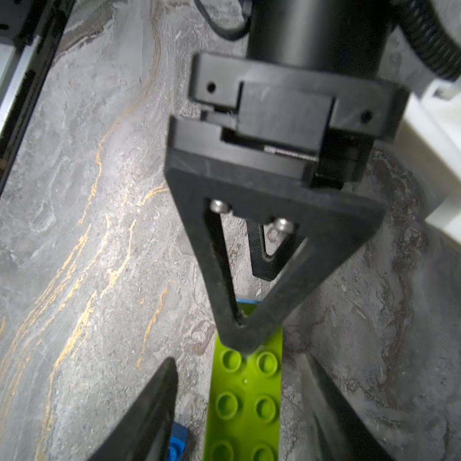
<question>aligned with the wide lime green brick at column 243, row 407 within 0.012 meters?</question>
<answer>nope</answer>
